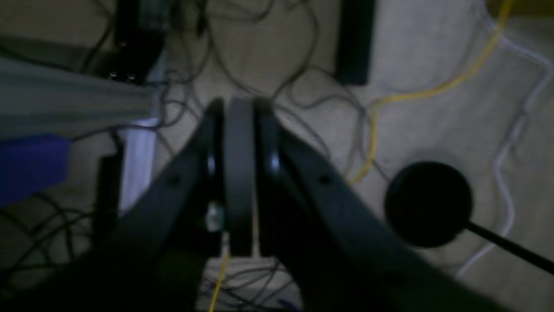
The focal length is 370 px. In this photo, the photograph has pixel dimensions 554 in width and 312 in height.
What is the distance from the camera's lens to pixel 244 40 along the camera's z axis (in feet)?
2.786

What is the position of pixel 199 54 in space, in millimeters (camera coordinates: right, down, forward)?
(-178, -233, 839)

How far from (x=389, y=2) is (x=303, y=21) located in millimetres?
208

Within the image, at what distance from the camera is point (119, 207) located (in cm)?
82.1

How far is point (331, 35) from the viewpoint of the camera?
2.874 ft

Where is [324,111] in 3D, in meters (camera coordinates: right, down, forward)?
(0.111, -0.107, 0.902)

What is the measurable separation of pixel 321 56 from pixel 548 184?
0.684 meters

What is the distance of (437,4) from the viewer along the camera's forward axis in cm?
90.0

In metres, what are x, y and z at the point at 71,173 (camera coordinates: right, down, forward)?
(-0.476, 0.041, 0.833)

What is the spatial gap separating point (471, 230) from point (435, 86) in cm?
36.8

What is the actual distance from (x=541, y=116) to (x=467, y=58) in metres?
0.251

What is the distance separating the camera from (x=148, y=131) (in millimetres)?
827

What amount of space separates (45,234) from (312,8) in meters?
0.815

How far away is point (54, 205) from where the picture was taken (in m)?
0.838

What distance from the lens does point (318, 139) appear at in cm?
91.1

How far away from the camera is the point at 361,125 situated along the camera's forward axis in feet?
3.022

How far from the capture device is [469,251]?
3.314 ft

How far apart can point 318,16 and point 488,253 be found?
747mm
